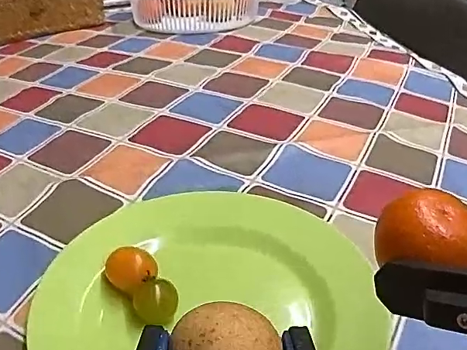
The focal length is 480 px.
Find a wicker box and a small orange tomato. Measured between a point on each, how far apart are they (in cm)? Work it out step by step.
Wicker box: at (68, 1), depth ≈ 79.4 cm
Small orange tomato: at (128, 264), depth ≈ 29.2 cm
Gap across the image ≈ 49.5 cm
Depth gap = 79.4 - 29.2 = 50.2 cm
Distance = √(gap across the image² + depth gap²) = √(49.5² + 50.2²) = 70.5 cm
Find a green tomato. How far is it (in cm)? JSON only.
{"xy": [154, 299], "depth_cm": 27.7}
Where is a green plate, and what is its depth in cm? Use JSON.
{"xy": [262, 253], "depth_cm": 33.3}
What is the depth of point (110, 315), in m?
0.29
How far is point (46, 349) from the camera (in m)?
0.25
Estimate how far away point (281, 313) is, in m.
0.29
